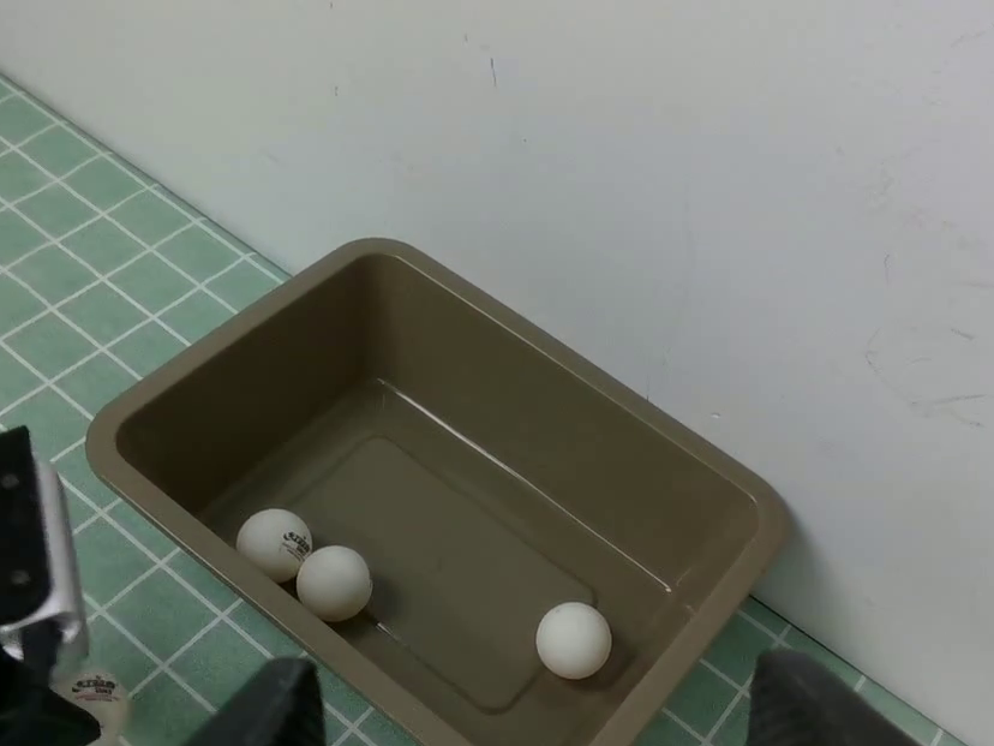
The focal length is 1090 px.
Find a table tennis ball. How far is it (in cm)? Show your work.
Pixel: (573, 640)
Opposite edges: (573, 602), (573, 679)
Span in the image = 679 − 602 = 77 px
Physical span ≈ 4.0 cm
Depth = focal length × physical span / span in the image = 1090 × 4.0 / 77 = 56.6 cm
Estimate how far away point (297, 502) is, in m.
0.633
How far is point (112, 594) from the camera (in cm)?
58.5
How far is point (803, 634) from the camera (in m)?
0.631
